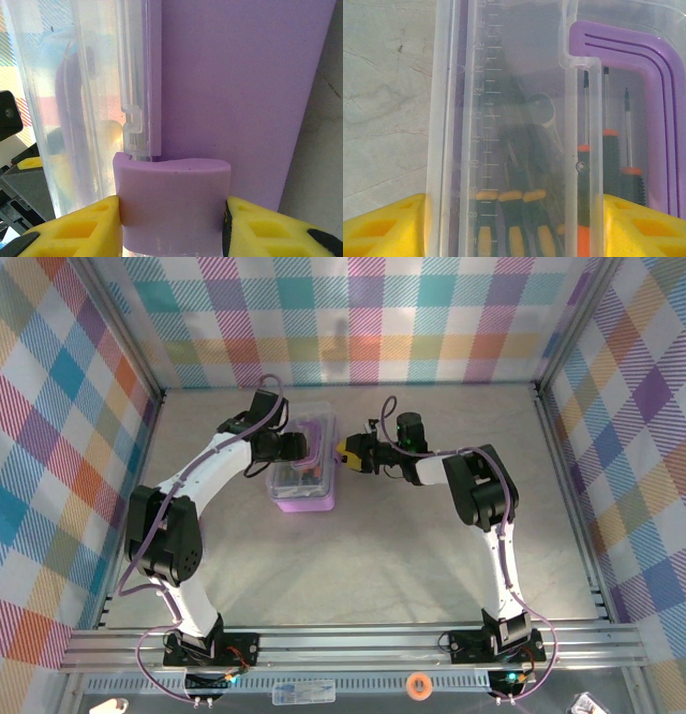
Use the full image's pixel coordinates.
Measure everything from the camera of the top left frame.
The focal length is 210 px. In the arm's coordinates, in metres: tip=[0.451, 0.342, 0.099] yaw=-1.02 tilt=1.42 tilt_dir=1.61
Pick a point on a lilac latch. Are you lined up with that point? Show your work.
Lilac latch: pixel (171, 198)
Where the gripper would land if lowered vertically: (172, 208)
Offset right in the picture ≈ 0.008 m
Offset up in the picture ≈ 0.007 m
Picture right, in the arm's axes = (cos(yaw), sin(yaw)) = (cos(-1.02), sin(-1.02)) = (0.523, -0.852)
Picture up, in the arm's axes = (-sin(yaw), cos(yaw)) = (0.852, 0.523)
Move = offset right × picture right + offset up × picture up = 0.008 × (0.523, -0.852) + 0.007 × (0.852, 0.523) = (0.010, -0.003) m
Target = tip + move = (0.451, 0.342) + (0.010, -0.003) = (0.461, 0.339) m
Length of the move = √(0.010² + (-0.003)²) = 0.010 m
Lined up (within 0.02 m)? 0.010 < 0.02, so yes
